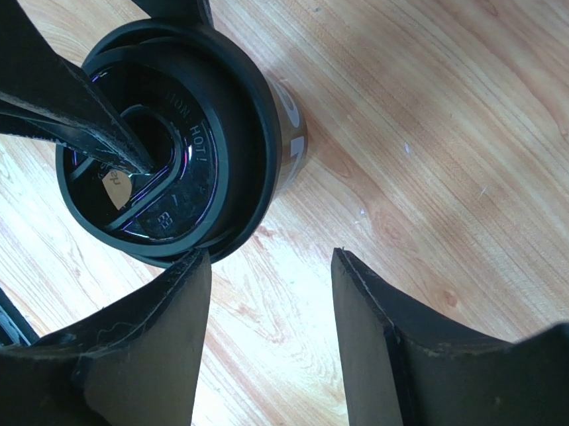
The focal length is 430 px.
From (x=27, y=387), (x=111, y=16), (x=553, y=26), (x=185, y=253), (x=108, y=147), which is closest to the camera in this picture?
(x=27, y=387)

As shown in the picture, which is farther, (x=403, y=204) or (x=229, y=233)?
(x=403, y=204)

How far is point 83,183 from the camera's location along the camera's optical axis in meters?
0.151

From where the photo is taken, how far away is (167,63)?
0.130 meters

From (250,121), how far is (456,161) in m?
0.120

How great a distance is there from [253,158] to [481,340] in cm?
9.2

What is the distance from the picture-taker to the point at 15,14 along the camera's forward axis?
75mm

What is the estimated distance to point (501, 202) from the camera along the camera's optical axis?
0.686 feet

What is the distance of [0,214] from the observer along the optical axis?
31.5 centimetres

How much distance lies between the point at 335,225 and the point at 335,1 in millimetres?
115

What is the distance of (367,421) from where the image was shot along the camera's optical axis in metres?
0.094

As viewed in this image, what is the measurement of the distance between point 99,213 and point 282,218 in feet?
0.377

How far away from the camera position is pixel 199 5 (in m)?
0.141

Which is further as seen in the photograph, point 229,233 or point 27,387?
point 229,233

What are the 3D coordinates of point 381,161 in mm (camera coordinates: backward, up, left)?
(-223, 27, -50)

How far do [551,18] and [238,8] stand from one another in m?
0.150

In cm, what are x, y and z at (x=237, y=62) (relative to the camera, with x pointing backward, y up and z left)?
(-13.3, 4.7, 1.5)

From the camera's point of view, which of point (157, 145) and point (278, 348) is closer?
point (157, 145)

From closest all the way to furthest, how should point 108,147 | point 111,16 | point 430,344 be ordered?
point 430,344, point 108,147, point 111,16

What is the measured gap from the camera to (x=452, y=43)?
20.2cm

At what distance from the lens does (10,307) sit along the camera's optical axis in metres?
0.338

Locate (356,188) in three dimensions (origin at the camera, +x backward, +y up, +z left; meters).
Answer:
(-0.229, 0.013, -0.038)

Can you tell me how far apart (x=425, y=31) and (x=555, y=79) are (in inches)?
2.41
